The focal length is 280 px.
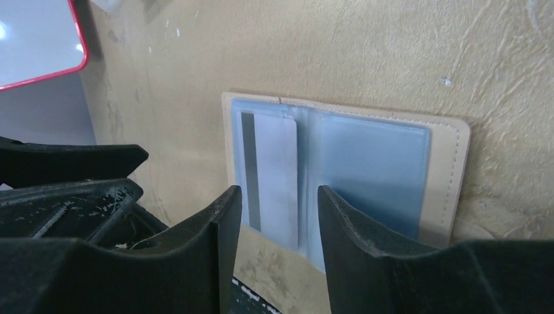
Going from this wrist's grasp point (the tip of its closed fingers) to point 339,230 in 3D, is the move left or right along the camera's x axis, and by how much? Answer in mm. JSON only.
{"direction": "right", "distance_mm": 20}

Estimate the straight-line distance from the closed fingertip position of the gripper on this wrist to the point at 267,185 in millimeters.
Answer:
42

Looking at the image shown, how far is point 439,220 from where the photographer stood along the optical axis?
0.386ft

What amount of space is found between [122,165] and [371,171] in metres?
0.18

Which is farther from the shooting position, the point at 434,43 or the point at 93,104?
the point at 93,104

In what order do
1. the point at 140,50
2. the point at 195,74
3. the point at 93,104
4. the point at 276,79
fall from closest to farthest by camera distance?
the point at 276,79 < the point at 195,74 < the point at 140,50 < the point at 93,104

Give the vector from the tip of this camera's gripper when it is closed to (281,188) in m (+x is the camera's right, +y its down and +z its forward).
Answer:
(0.001, 0.002, 0.031)

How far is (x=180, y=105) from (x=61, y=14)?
30.2 centimetres

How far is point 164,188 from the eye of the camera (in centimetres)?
36.8

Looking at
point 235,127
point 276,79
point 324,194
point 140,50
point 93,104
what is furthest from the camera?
point 93,104

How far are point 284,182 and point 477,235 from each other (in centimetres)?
10.2

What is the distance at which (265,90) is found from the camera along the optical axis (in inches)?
7.19

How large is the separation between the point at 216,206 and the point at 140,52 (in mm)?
286

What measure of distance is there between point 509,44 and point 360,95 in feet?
0.19

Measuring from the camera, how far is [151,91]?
321mm

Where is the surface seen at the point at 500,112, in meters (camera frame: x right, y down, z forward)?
(0.075, -0.017, 0.097)

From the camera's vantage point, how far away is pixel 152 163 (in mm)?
378

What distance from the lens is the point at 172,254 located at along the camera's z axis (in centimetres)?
5.9

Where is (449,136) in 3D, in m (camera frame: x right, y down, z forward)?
(0.064, -0.010, 0.108)

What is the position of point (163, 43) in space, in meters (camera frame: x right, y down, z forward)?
(-0.115, -0.114, 0.272)

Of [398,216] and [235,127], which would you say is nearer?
[398,216]

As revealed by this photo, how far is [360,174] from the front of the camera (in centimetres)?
13.9

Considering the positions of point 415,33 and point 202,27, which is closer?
point 415,33

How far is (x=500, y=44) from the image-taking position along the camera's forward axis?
9.3cm

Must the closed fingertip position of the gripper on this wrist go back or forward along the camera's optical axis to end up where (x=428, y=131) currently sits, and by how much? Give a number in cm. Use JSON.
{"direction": "back", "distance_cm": 3.6}

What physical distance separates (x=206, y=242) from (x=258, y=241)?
0.16 m

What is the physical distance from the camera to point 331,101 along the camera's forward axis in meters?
0.15
